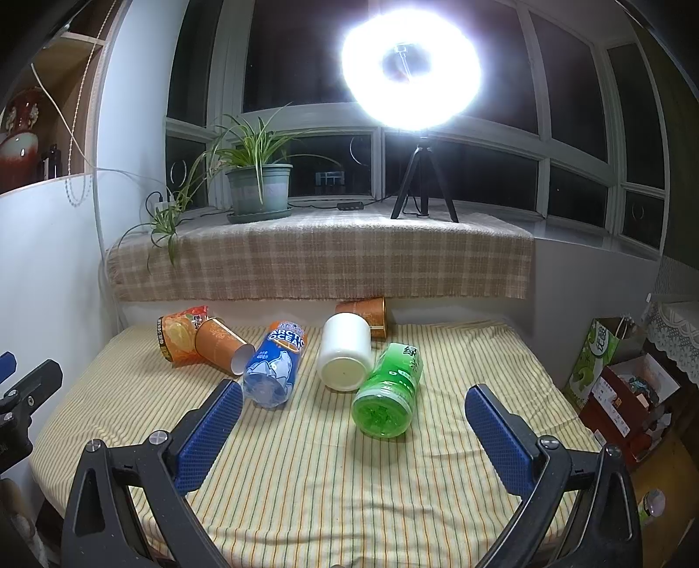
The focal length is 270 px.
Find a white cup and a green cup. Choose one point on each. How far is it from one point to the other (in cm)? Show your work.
White cup: at (344, 351), depth ≈ 32.2 cm
Green cup: at (389, 393), depth ≈ 25.5 cm
Offset in the image plane ≈ 5.4 cm
Depth offset = 32.2 - 25.5 = 6.7 cm
Straight-line distance = √(offset in the image plane² + depth offset²) = √(5.4² + 6.7²) = 8.6 cm
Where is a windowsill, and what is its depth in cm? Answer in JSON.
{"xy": [319, 258], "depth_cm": 44.8}
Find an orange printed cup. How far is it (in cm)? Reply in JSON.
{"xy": [219, 345], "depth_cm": 35.5}
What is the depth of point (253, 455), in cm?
24.7
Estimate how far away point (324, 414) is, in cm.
31.0
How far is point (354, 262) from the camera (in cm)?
45.3
